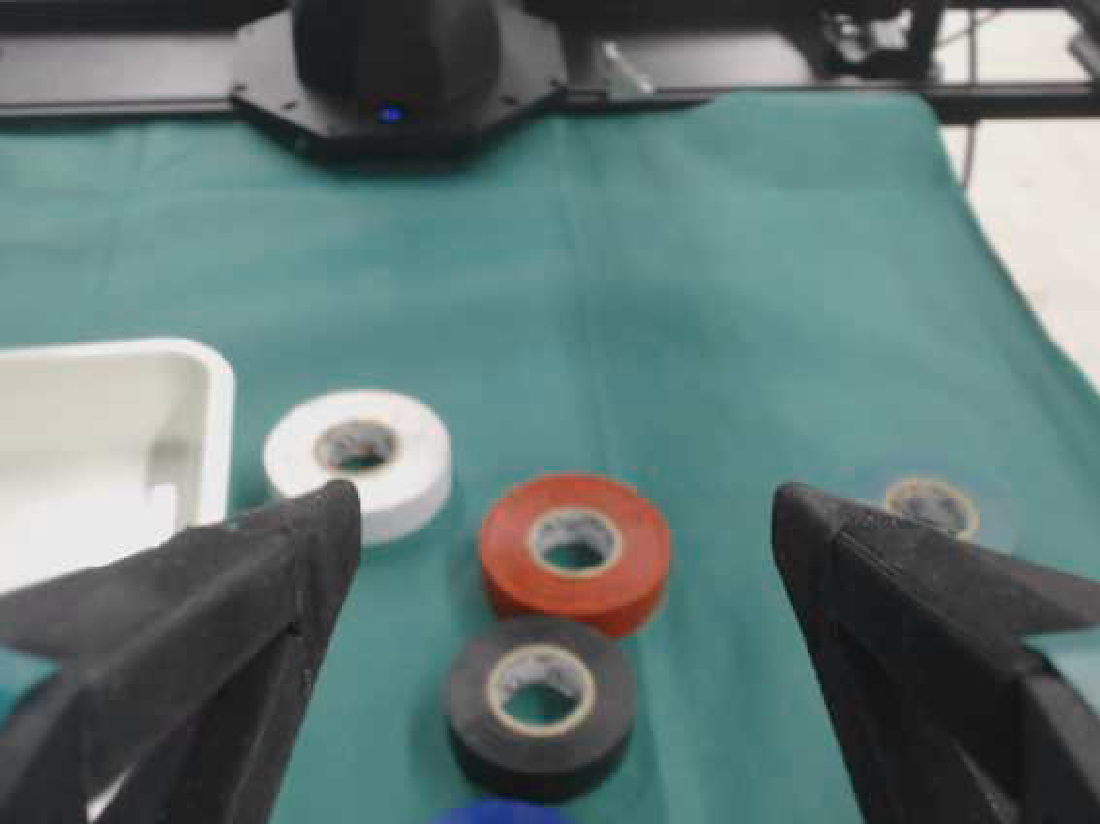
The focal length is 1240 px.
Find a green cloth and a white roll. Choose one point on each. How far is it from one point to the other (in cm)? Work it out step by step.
Green cloth: at (706, 306), depth ~ 63.3 cm
White roll: at (374, 438), depth ~ 53.6 cm
Offset across the image ~ 17.0 cm
Depth offset = 63.3 - 53.6 = 9.7 cm
Straight-line distance = sqrt(offset across the image**2 + depth offset**2) = sqrt(17.0**2 + 9.7**2) = 19.6 cm
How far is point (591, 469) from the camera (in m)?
0.541
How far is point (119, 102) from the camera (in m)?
0.770
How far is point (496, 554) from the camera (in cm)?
47.5
